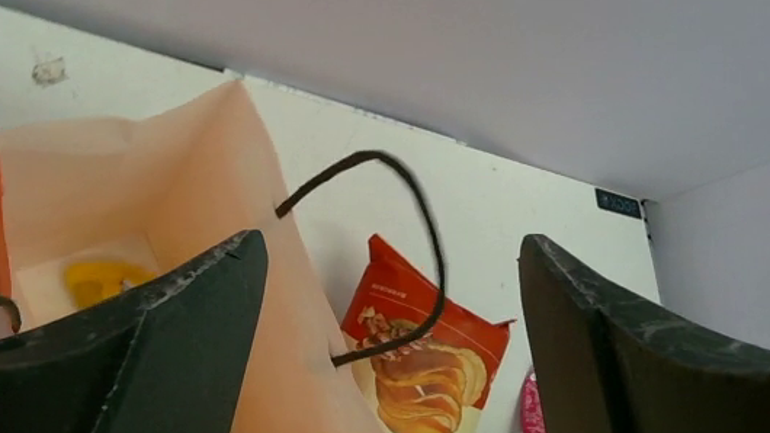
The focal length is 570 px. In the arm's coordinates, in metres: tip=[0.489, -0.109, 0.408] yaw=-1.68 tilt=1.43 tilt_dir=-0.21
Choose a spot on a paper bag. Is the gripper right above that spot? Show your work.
Paper bag: at (146, 193)
Spot straight below the gripper: (110, 408)
Offset right in the image: about -0.032 m (measured in the arm's xy plane; from this camera angle, the point appears right of the landing spot)
Offset up in the image: about 0.110 m
Image right, in the arm's axes = (cos(yaw), sin(yaw)) = (cos(-1.68), sin(-1.68)) = (-0.109, -0.994)
Image up, in the arm's axes = (-sin(yaw), cos(yaw)) = (0.994, -0.109)
Move = offset right * image right + offset up * image up = -0.032 * (-0.109, -0.994) + 0.110 * (0.994, -0.109) = (0.113, 0.020) m
Target = tip + move = (0.489, -0.109) + (0.113, 0.020) = (0.602, -0.089) m
Length of the move = sqrt(0.113^2 + 0.020^2) = 0.115 m
Lined up (within 0.02 m)? 0.115 >= 0.02, so no
